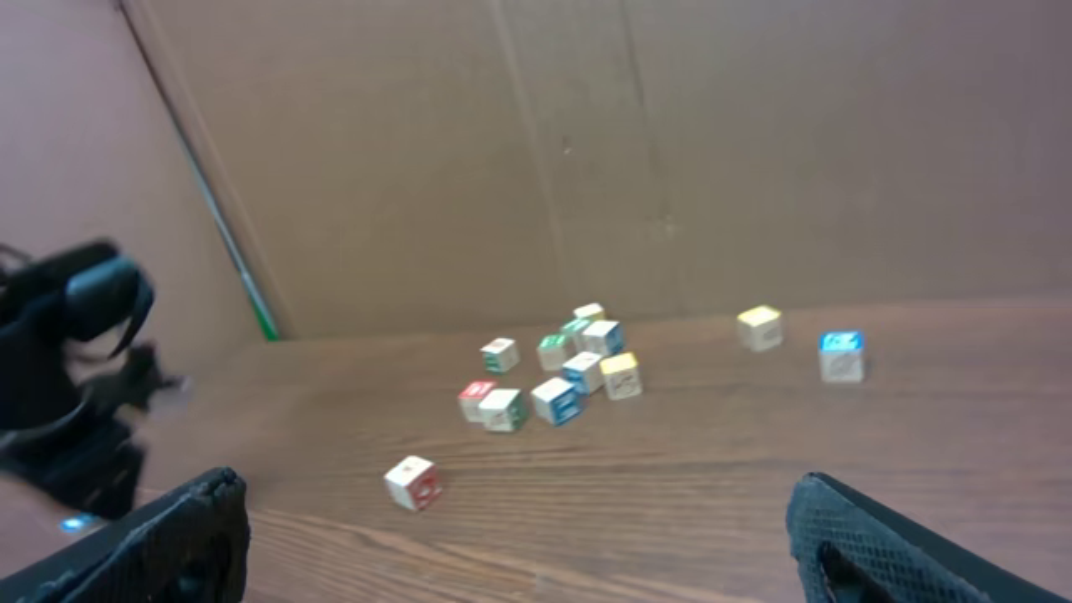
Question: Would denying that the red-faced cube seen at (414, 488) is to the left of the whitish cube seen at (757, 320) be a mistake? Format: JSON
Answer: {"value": "yes"}

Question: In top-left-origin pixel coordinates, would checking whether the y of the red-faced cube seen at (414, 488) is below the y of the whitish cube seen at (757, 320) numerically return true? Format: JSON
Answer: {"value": "no"}

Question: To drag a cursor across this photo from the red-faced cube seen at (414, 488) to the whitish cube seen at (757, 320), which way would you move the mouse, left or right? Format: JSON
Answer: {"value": "right"}

